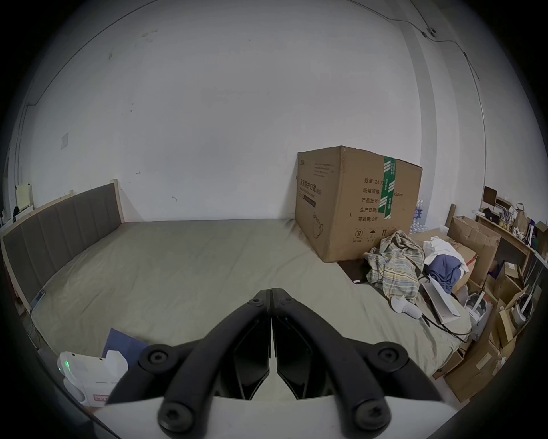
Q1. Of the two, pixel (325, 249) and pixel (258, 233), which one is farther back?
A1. Pixel (258, 233) sits farther back.

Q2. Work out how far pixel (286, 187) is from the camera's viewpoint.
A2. 115.9 cm, roughly.

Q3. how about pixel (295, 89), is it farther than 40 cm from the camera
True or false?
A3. true

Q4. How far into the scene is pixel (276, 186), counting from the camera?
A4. The depth is 114.6 cm.

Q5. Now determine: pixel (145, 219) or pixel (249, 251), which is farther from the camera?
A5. My answer is pixel (145, 219).

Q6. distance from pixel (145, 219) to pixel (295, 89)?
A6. Estimated: 154.0 cm.

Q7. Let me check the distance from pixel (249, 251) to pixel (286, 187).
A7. I get 59.5 cm.

